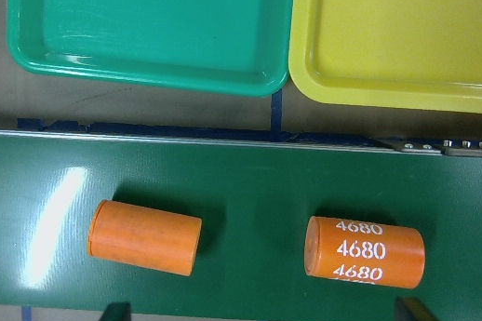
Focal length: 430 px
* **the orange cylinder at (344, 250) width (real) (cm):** 4
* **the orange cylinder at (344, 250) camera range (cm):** 32
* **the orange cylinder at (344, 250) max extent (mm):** 86
